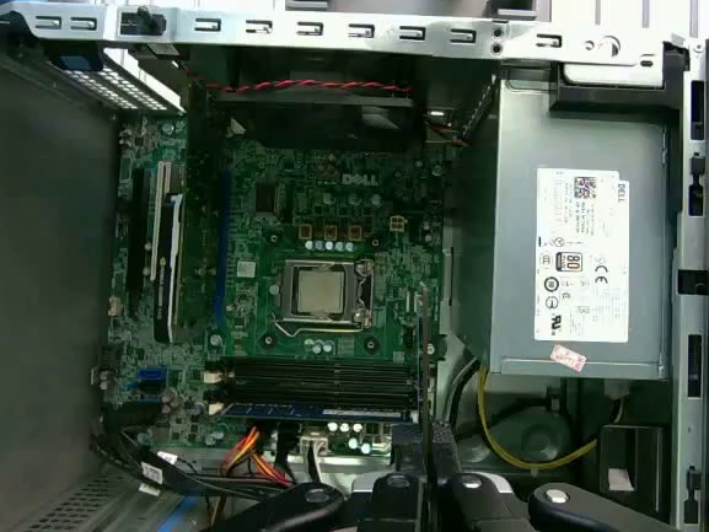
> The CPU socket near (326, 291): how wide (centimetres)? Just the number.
4.5
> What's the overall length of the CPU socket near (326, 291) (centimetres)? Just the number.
6.4
